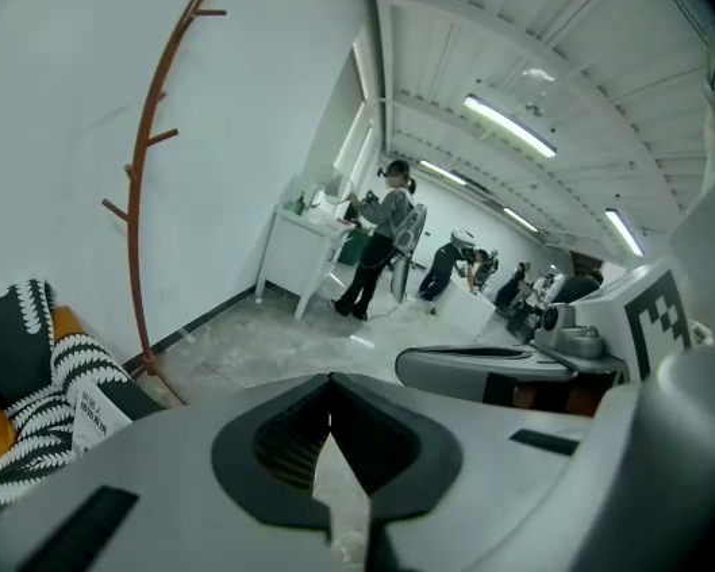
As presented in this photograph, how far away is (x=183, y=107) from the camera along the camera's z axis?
394mm

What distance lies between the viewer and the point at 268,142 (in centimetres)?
95.2

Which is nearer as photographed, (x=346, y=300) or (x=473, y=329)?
(x=346, y=300)

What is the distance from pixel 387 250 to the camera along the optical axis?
1887 millimetres

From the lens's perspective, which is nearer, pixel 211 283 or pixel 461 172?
pixel 211 283

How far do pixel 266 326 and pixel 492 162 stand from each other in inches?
193.30

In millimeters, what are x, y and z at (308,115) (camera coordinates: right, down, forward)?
(-320, -1241, 1177)

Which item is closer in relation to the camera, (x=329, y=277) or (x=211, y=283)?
(x=211, y=283)

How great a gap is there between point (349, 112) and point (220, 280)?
2.68m

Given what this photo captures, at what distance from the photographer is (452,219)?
195.79 inches

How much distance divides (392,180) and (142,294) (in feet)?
6.62

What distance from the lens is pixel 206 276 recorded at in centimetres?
98.3

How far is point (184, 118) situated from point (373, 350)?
1957mm

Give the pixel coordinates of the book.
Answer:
(100,417)

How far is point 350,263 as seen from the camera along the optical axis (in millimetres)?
3672

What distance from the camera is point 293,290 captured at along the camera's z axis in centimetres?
166.4

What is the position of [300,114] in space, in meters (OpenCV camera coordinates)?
(-0.352, -1.165, 1.081)

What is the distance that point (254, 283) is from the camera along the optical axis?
5.468ft

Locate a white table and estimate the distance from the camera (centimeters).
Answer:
[296, 254], 154.6 centimeters
